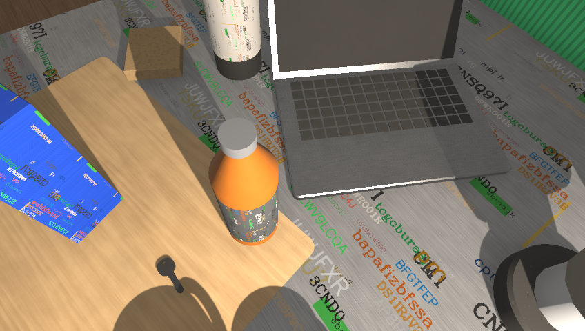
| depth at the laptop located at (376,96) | 52.5 cm |
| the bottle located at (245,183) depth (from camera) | 28.4 cm |
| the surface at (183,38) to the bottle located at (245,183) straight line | 40.9 cm |
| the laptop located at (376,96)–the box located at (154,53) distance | 35.8 cm |
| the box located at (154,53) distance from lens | 53.8 cm |
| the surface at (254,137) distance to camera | 25.8 cm |
